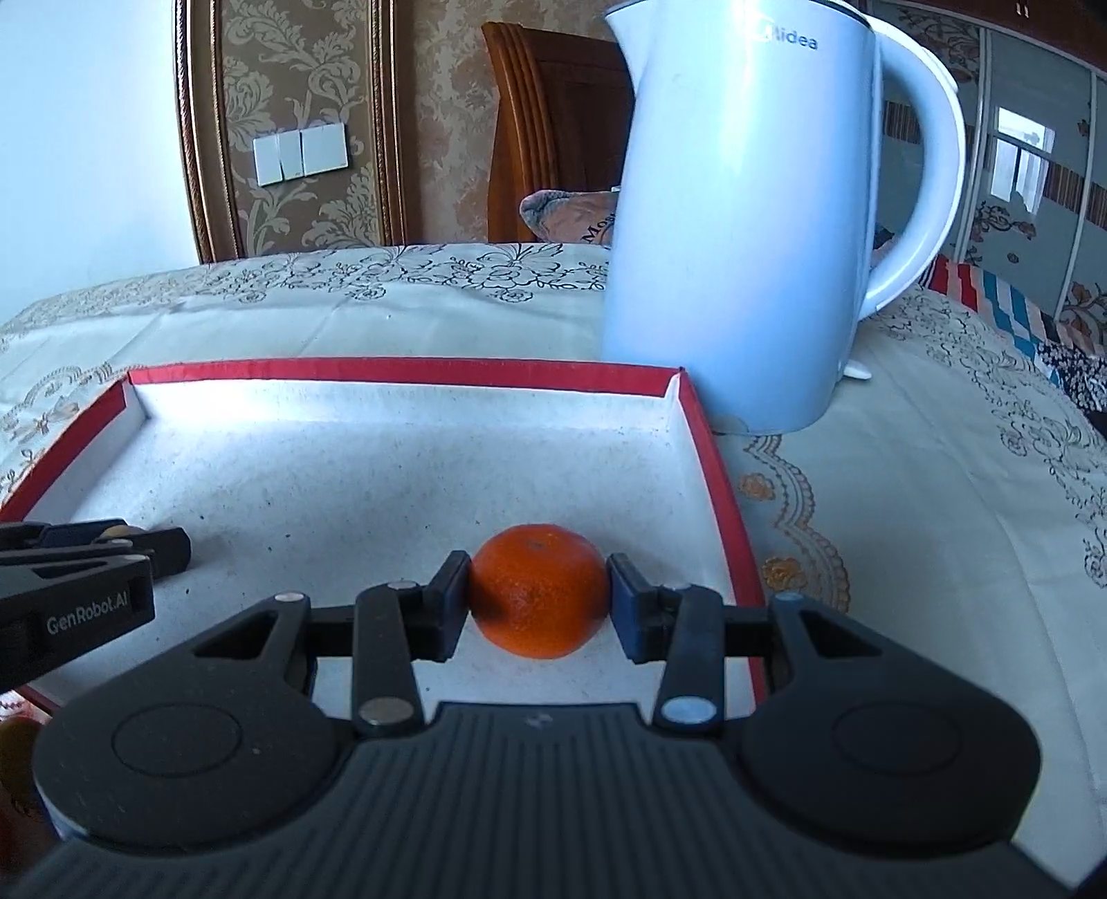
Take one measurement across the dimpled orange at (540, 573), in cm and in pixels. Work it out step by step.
True span ≈ 3.5 cm
Endpoints: (540, 524), (540, 660)
Apparent span = 660 - 524 = 136 px
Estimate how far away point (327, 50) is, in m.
0.665
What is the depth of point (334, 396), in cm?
23.9
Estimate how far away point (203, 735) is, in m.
0.044
